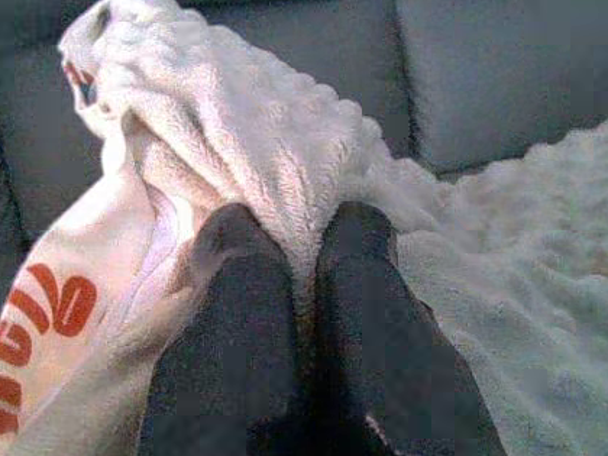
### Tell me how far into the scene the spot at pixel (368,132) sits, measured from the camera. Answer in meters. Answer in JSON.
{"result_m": 0.140}

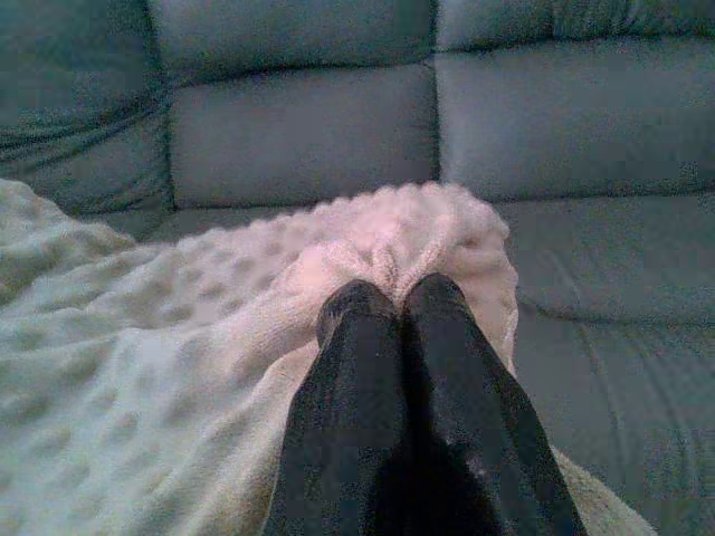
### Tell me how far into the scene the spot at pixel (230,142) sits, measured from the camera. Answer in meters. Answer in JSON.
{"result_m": 0.895}

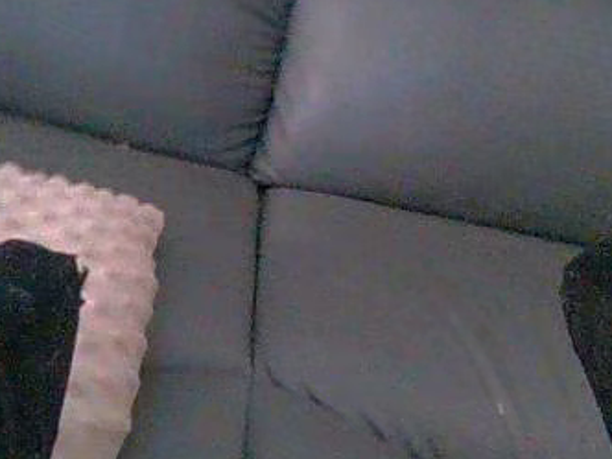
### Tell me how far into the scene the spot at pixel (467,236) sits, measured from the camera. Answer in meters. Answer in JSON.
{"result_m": 0.610}

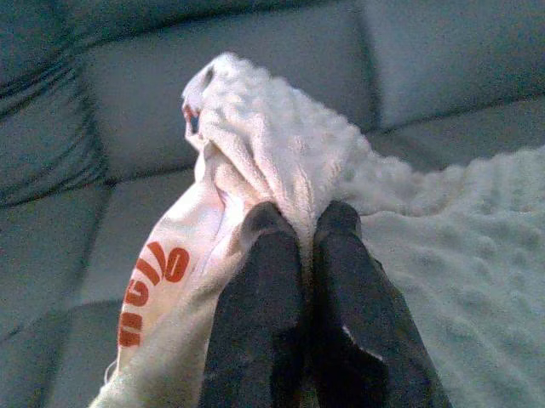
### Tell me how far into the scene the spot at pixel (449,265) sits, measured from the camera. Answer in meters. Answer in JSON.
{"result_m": 0.104}

